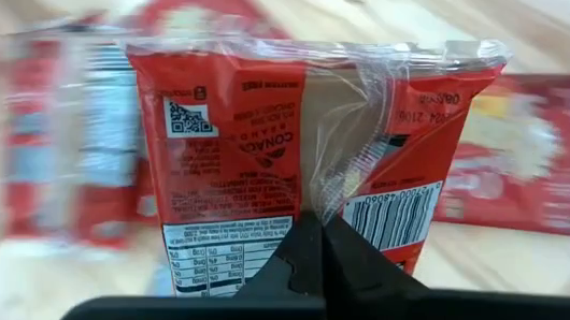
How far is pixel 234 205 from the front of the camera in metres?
0.098

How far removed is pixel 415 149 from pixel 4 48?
0.406m

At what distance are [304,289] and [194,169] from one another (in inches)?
1.86

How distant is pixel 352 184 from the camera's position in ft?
0.338

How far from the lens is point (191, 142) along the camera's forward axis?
0.295 ft

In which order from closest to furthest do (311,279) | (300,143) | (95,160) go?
(311,279) → (300,143) → (95,160)

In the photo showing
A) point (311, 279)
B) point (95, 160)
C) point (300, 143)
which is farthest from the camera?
point (95, 160)

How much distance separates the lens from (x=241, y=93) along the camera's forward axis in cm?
8.6

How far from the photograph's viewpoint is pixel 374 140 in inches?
3.93

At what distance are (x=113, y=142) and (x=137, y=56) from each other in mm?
232

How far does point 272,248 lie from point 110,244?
0.244 meters

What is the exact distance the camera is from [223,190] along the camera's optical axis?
0.096 meters

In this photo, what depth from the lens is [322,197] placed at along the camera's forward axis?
0.102 metres

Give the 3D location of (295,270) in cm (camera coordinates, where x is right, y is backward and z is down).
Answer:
(0.2, -6.7, 2.1)

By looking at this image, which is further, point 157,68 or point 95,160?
point 95,160

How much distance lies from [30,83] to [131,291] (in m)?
0.215

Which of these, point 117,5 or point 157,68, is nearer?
point 157,68

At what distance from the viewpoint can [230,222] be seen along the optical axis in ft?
0.329

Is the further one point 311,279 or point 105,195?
point 105,195

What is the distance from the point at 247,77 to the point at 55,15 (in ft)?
1.172

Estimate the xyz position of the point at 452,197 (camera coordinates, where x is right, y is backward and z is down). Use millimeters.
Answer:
(117, -245, 26)

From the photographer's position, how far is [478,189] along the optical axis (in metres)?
0.244

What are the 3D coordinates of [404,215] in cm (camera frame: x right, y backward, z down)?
(3.9, -11.3, 1.8)
